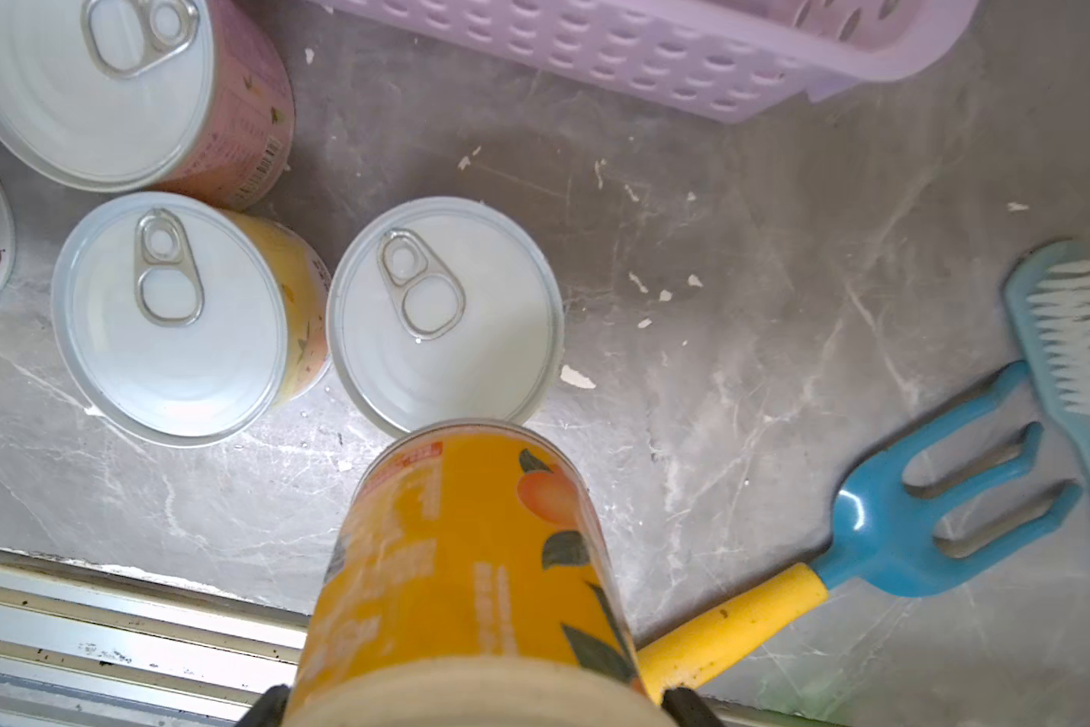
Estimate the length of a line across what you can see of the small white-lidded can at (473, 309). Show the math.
True size: about 7.4 cm
Edge pixels: (328, 325), (560, 301)
Size in pixels = sqrt((560 - 328)^2 + (325 - 301)^2) = 233 px
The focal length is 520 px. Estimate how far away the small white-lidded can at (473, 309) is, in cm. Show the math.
Distance = focal length * true size / size in pixels = 520 * 7.4 / 233 = 16.5 cm
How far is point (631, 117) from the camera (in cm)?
20.3
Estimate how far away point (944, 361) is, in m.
0.224
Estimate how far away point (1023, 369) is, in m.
0.221
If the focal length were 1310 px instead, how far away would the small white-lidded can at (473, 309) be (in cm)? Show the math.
Distance = focal length * true size / size in pixels = 1310 * 7.4 / 233 = 41.6 cm
